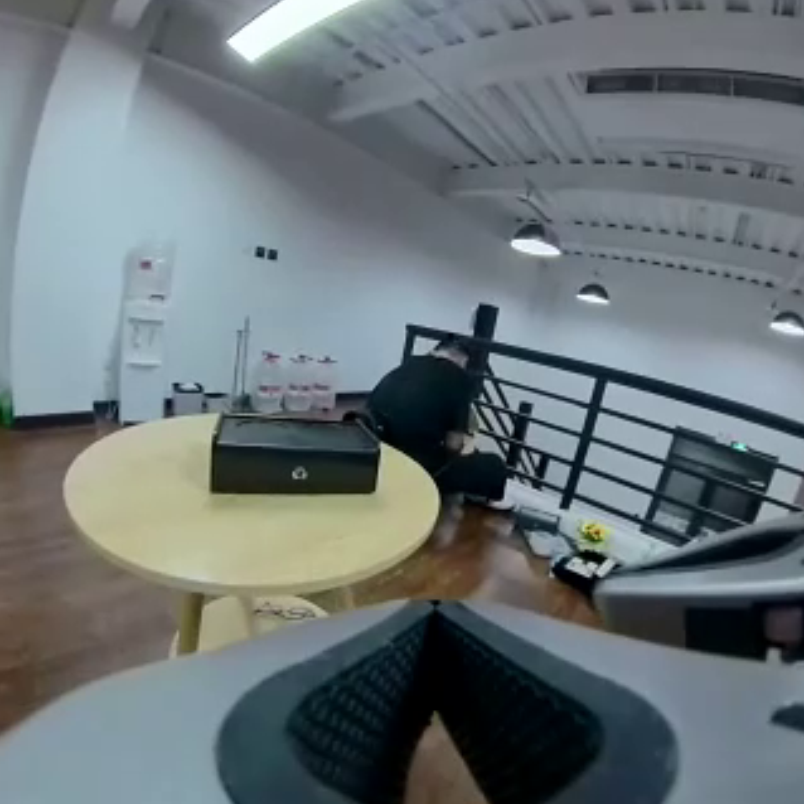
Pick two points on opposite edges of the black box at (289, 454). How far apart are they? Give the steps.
Actual size ≈ 23.4 cm
Edges: (213, 453), (379, 457)
Size in the image = √((379 - 213)² + (457 - 453)²) = 166 px
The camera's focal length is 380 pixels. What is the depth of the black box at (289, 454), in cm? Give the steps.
Distance from the camera = focal length · actual size / size in the image = 380 · 23.4 / 166 = 53.6 cm
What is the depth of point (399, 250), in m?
4.019
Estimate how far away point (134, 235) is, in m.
2.105
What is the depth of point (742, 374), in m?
4.622
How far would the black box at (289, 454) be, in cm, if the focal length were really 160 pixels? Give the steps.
Distance from the camera = focal length · actual size / size in the image = 160 · 23.4 / 166 = 22.6 cm
